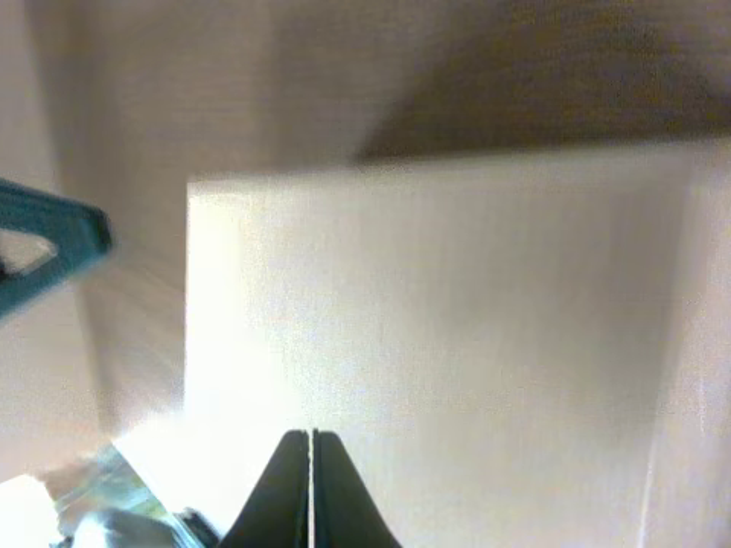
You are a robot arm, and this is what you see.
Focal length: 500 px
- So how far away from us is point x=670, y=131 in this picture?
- About 18.1 cm
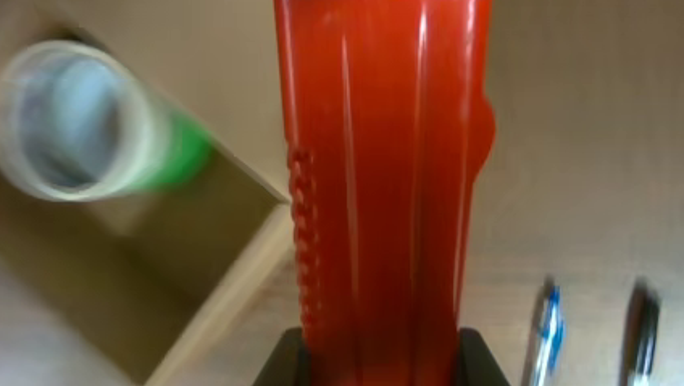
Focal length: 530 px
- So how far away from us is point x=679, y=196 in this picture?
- About 30.0 cm
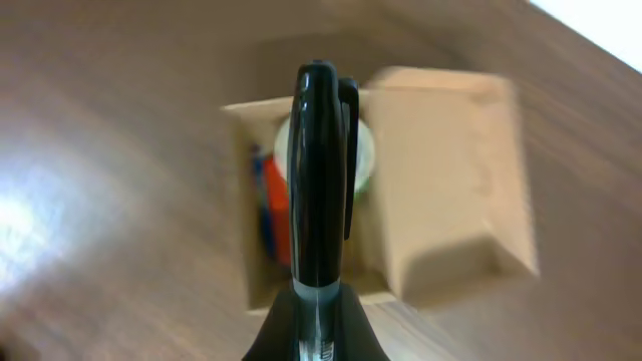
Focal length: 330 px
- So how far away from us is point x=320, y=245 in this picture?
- About 7.4 cm
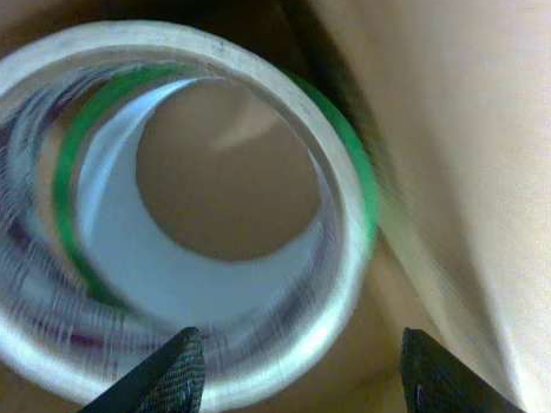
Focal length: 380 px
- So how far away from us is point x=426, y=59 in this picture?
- About 14.7 cm
